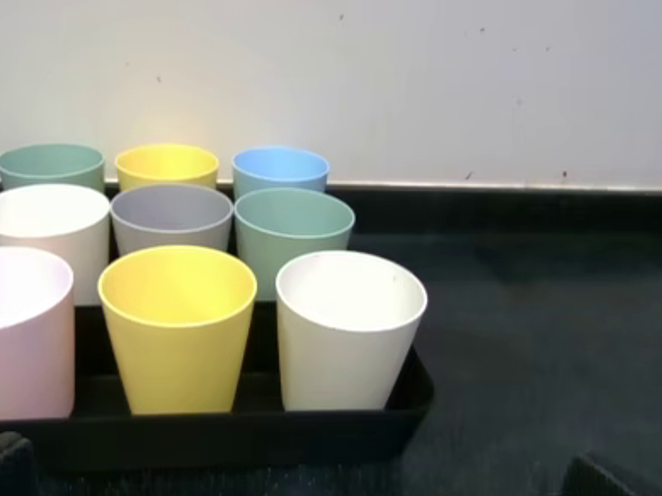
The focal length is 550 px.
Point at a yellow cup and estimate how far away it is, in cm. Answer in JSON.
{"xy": [176, 288], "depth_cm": 30.3}
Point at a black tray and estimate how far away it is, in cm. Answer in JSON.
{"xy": [108, 440], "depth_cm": 26.1}
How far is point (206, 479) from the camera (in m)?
0.277
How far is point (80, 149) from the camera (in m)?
0.405
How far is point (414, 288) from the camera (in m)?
0.275
